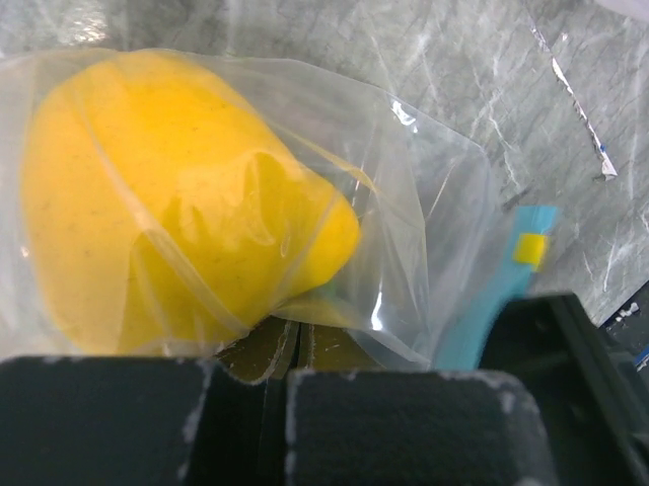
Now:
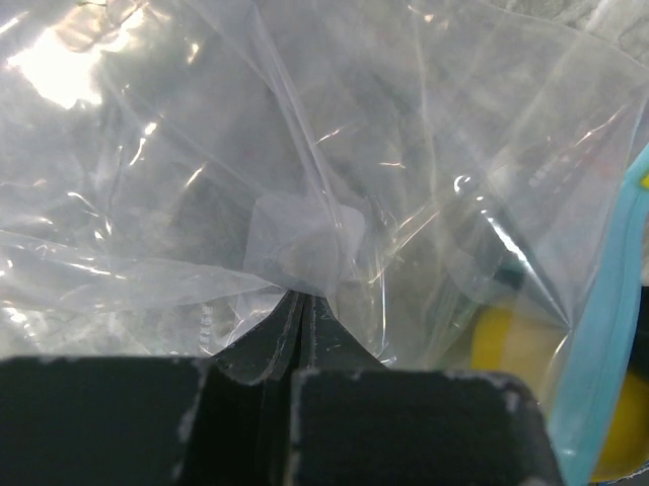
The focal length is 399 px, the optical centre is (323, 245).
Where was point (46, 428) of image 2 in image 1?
on the gripper
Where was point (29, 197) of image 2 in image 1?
out of view
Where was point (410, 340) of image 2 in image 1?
hidden
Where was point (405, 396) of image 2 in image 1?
on the gripper
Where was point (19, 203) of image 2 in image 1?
out of view
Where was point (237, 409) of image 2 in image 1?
on the gripper
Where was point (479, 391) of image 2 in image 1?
on the gripper
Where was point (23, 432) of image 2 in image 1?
on the gripper
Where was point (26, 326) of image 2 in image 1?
out of view
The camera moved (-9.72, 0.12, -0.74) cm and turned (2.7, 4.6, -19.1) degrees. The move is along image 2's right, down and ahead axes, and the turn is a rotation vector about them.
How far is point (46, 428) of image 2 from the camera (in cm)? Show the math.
Match in image 1: it moves with the camera, so can't triangulate
Estimated depth ≈ 3.0 cm
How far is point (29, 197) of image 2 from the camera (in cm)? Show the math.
Match in image 1: out of view, so can't triangulate
Estimated depth ≈ 11.2 cm
